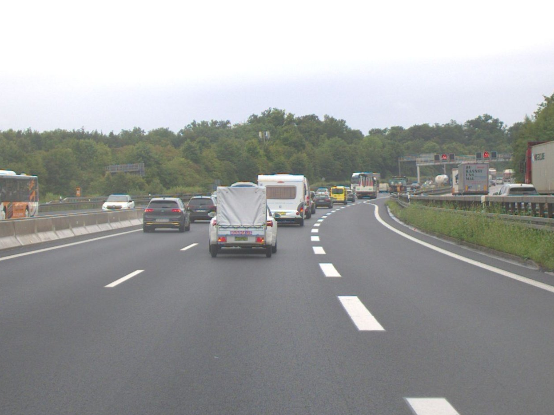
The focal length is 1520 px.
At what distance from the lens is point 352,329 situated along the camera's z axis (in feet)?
58.6

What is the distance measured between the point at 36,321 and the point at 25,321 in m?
0.14

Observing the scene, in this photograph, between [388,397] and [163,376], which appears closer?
[388,397]

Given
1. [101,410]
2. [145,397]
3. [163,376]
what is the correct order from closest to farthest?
[101,410] < [145,397] < [163,376]

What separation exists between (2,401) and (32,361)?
8.75ft

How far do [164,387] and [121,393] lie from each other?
19.2 inches

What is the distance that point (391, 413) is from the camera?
1090 centimetres

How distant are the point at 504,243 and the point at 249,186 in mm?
9194

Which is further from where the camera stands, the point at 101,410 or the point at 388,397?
the point at 388,397

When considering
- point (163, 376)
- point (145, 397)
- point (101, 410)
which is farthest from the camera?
point (163, 376)

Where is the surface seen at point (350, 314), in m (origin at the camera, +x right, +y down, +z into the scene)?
(0.97, 1.39, 19.96)

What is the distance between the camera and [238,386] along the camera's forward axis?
12370mm

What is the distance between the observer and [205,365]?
14017 mm

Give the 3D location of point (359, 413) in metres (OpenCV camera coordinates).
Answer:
(0.59, 1.46, 10.82)

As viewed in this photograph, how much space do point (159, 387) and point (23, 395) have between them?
3.50 ft

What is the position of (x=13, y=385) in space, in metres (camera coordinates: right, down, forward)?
(-2.15, 1.44, 12.41)

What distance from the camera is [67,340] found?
16.1 m

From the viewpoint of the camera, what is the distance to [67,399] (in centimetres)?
1150

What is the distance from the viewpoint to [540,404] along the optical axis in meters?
11.4

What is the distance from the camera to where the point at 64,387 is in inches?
481

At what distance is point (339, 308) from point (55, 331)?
16.0ft

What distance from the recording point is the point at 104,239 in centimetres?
5232
